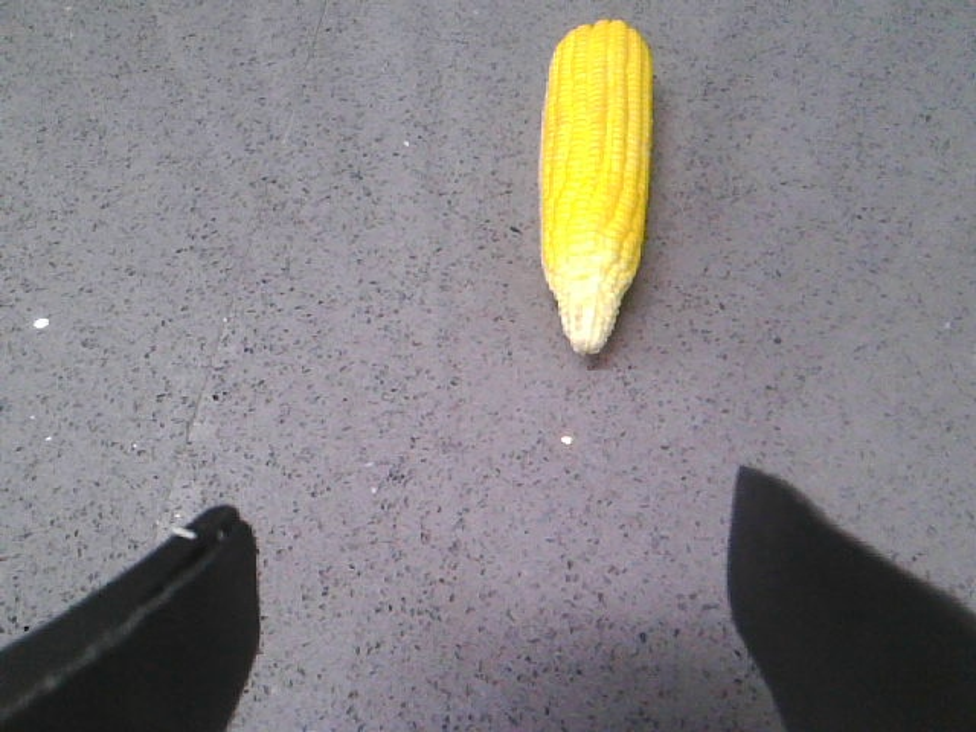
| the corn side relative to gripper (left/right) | right |
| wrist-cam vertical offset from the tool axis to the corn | up: 0.034 meters |
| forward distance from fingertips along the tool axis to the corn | 0.225 meters |
